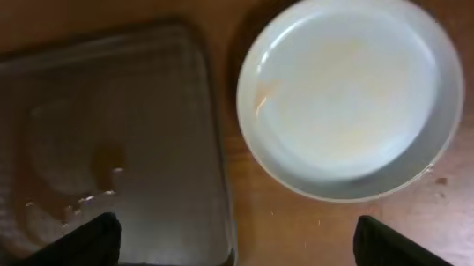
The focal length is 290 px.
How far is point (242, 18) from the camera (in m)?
0.29
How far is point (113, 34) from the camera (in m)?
0.34
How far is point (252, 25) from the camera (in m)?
0.29
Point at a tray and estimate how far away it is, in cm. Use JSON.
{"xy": [88, 99], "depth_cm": 36.4}
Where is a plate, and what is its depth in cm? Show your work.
Pixel: (350, 90)
Endpoints: (237, 95), (462, 95)
Span in pixels = 462 - 237 = 225 px
Real span: about 19.1 cm
Distance = focal length * real span / span in pixels = 290 * 19.1 / 225 = 24.6 cm
